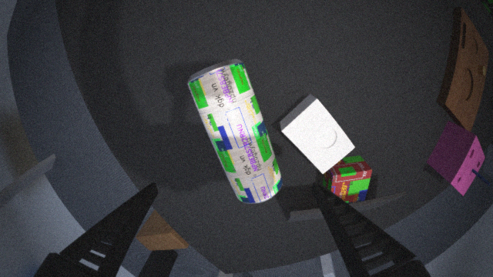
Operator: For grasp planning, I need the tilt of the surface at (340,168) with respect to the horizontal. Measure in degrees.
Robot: approx. 90 degrees
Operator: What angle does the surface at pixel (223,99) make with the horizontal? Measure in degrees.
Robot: approx. 14 degrees
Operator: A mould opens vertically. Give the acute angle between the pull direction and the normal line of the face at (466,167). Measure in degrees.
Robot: approx. 0 degrees
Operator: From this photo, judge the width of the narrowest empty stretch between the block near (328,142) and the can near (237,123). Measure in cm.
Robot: approx. 1.3 cm
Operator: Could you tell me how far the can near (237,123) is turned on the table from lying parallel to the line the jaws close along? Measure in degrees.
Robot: approx. 71 degrees
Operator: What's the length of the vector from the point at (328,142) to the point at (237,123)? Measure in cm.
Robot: approx. 9.1 cm
